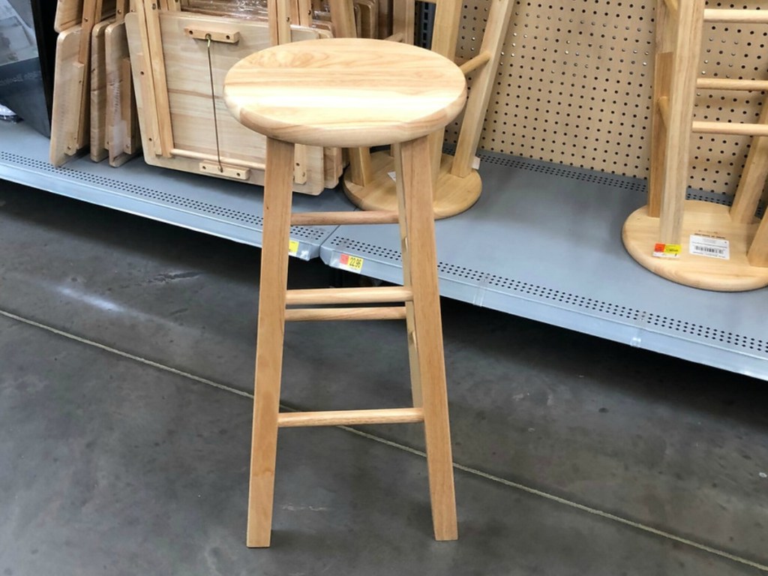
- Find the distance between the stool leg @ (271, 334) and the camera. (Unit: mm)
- 1805 mm
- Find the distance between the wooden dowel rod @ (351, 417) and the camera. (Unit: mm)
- 1858 mm
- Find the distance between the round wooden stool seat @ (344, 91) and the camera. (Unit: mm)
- 1692 mm
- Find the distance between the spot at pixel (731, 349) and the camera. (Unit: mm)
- 2215 mm
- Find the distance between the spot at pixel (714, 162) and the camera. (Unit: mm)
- 2733 mm
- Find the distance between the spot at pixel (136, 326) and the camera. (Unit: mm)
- 2563 mm
